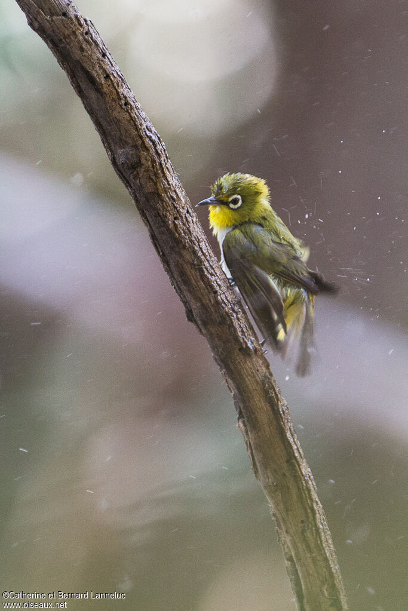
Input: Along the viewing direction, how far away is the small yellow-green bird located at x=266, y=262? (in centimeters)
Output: around 24.6 centimeters
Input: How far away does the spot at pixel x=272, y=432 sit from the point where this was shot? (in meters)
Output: around 0.236 meters
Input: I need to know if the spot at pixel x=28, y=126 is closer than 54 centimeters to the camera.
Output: yes
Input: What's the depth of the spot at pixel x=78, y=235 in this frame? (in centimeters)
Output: around 28.8 centimeters
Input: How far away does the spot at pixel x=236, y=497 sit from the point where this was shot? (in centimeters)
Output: around 29.0 centimeters
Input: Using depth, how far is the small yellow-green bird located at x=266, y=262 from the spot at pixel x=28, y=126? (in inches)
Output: around 5.4 inches
